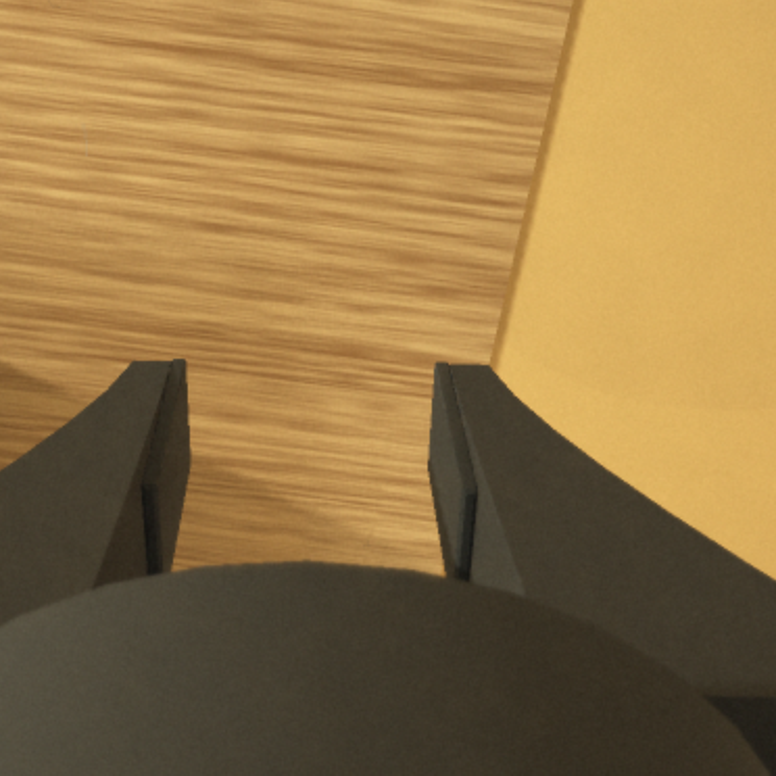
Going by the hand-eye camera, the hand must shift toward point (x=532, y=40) up.
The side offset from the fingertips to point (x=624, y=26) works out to six centimetres to the right.
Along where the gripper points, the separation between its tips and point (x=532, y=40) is eight centimetres.
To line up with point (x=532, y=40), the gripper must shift right.
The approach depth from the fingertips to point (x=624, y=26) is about eight centimetres.
